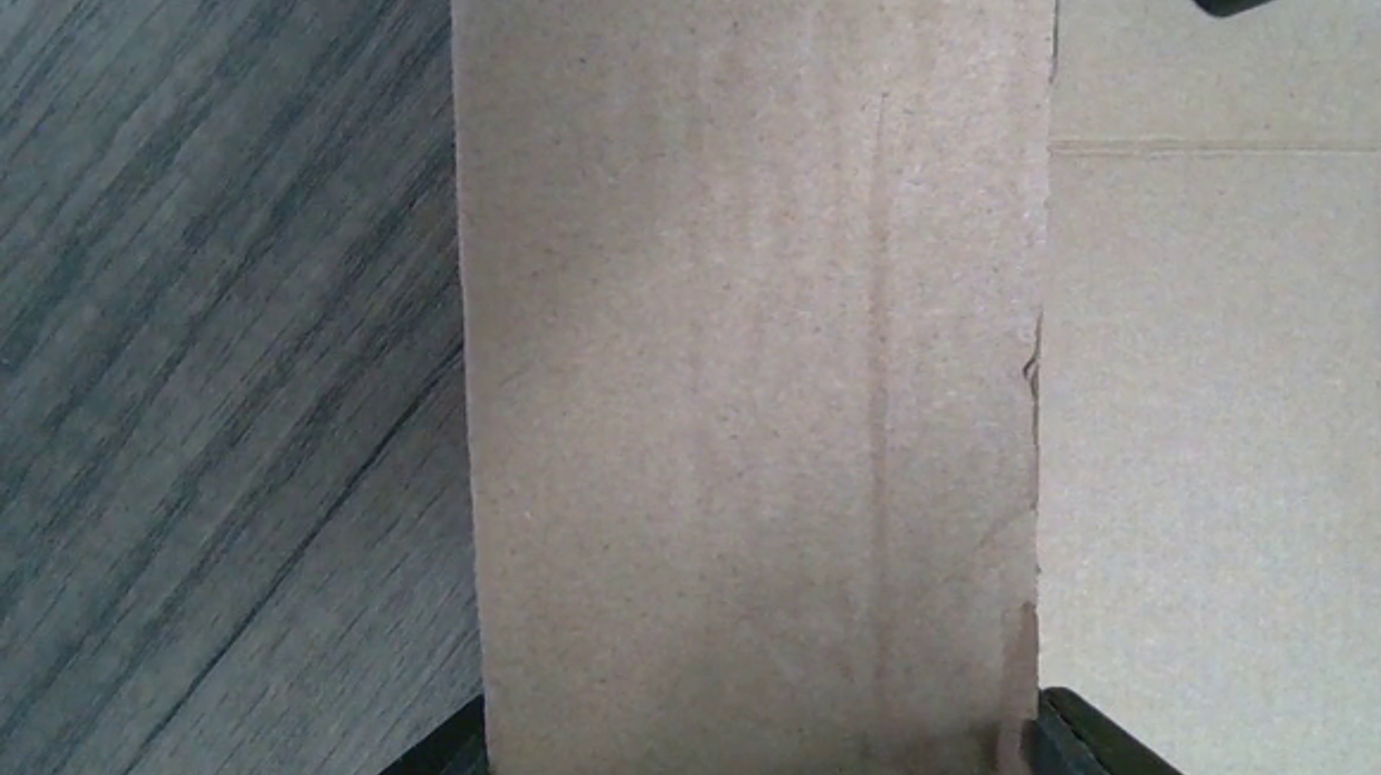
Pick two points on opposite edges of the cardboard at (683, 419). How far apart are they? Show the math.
Physical size ≈ 4.5 cm
Edge pixels: (471, 419), (1032, 419)
Size in the image = 1032 − 471 = 561 px
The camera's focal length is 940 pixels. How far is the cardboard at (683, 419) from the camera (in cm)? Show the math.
Distance = focal length × physical size / size in the image = 940 × 4.5 / 561 = 7.5 cm
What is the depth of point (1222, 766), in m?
0.173
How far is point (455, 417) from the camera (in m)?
0.164
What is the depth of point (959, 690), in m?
0.078
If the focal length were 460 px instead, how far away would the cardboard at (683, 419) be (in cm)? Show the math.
Distance = focal length × physical size / size in the image = 460 × 4.5 / 561 = 3.7 cm
